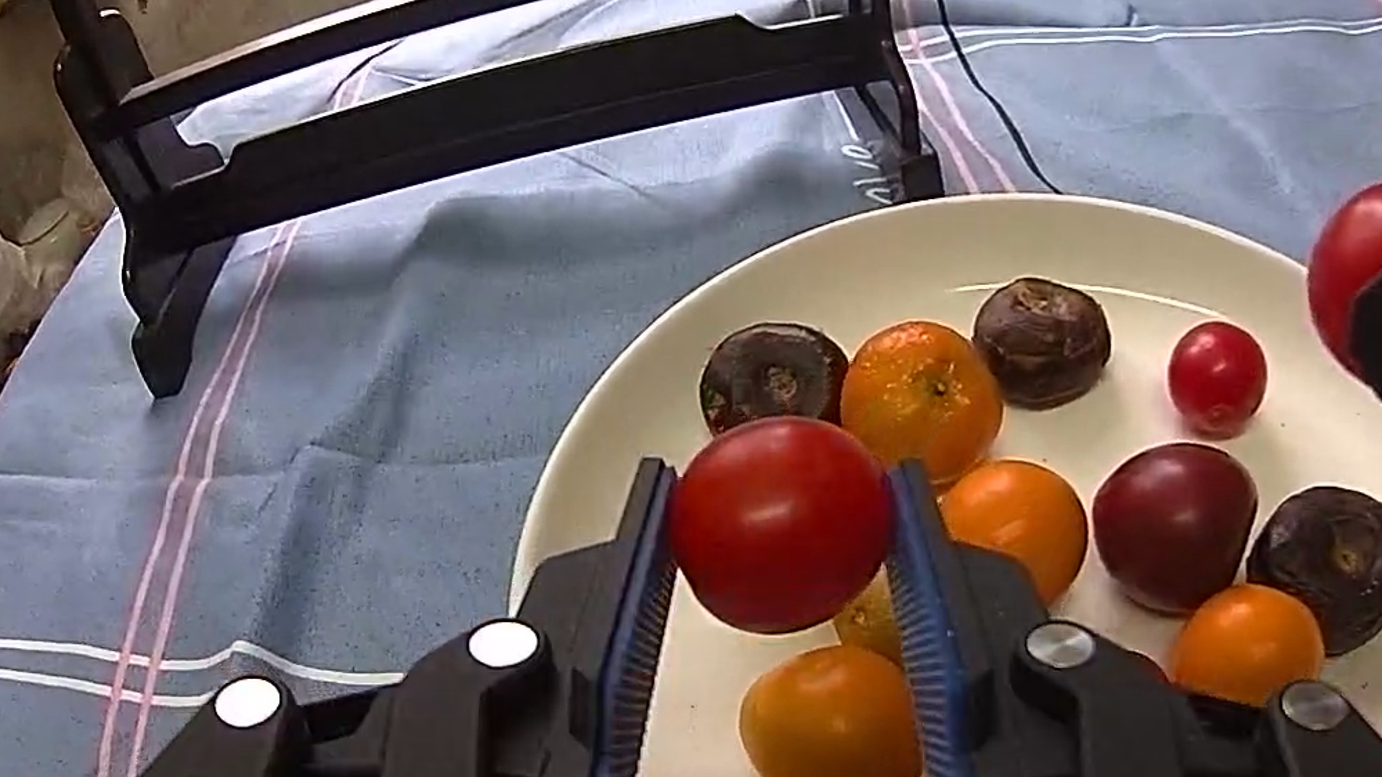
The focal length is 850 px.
The camera sees the black stand at 186,199 at a depth of 12.9 inches.
Width-wise, the red tomato at 778,517 comes in at 1.2 inches.
The Euclidean distance from the red tomato at 778,517 to the black stand at 186,199 measures 14.3 inches.
